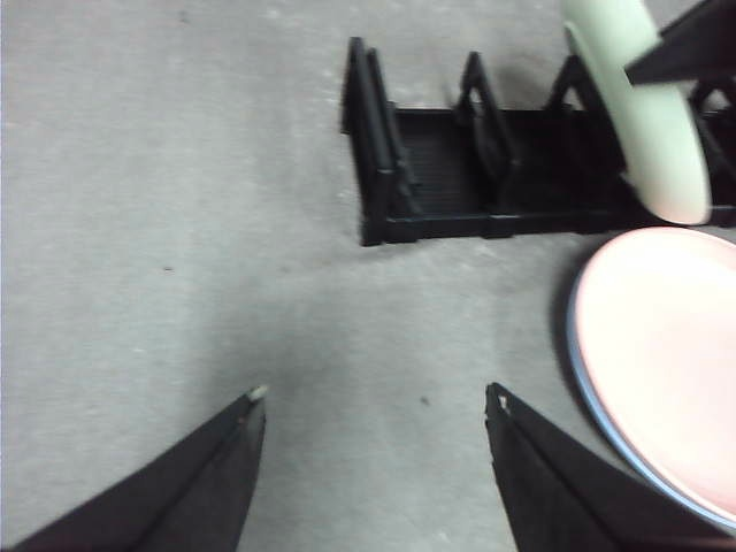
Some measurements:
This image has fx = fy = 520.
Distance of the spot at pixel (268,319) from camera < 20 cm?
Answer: No
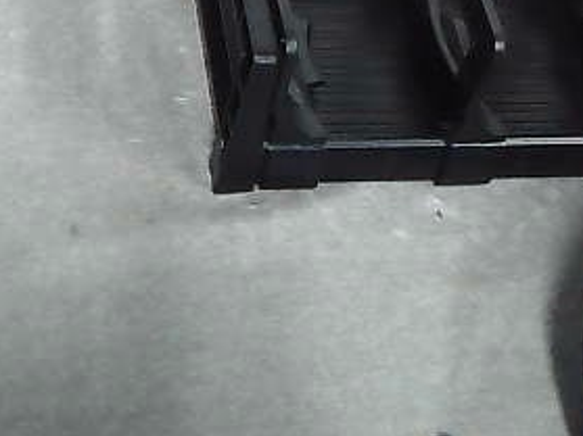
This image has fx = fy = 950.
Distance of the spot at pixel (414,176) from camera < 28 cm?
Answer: No
